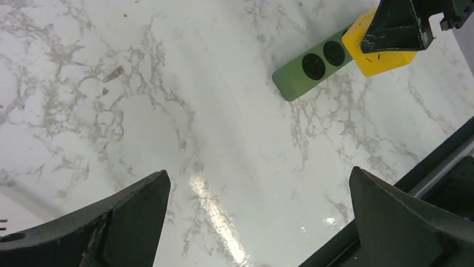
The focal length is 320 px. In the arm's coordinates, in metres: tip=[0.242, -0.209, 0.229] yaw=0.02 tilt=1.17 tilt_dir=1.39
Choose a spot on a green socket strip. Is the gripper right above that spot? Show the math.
Green socket strip: at (299, 76)
Spot straight below the gripper: (175, 201)
Offset right in the picture ~ 0.141 m
Offset up in the picture ~ 0.159 m
Picture right, in the arm's axes = (cos(yaw), sin(yaw)) = (cos(0.02), sin(0.02)) = (1.000, 0.020)
Picture up, in the arm's axes = (-sin(yaw), cos(yaw)) = (-0.020, 1.000)
Move = offset right * picture right + offset up * picture up = 0.141 * (1.000, 0.020) + 0.159 * (-0.020, 1.000) = (0.138, 0.162) m
Target = tip + move = (0.242, -0.209) + (0.138, 0.162) = (0.380, -0.047) m
Distance to move = sqrt(0.138**2 + 0.162**2) = 0.213 m
Lined up (within 0.02 m)? 0.213 >= 0.02, so no
